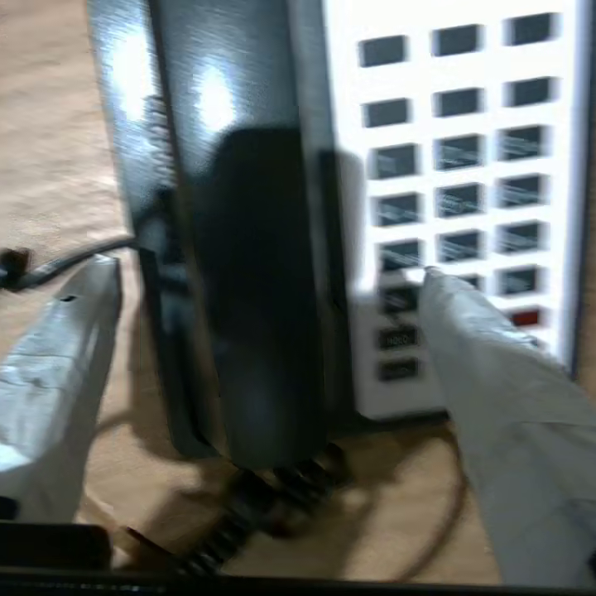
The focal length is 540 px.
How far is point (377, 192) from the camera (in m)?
0.193
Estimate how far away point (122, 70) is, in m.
0.181
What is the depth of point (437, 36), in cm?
17.7
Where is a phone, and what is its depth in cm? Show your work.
Pixel: (353, 135)
Edges: (136, 234), (584, 234)
Span in the image = 584 - 136 = 448 px
Real span ≈ 16.4 cm
Depth = focal length × real span / span in the image = 540 × 16.4 / 448 = 19.8 cm
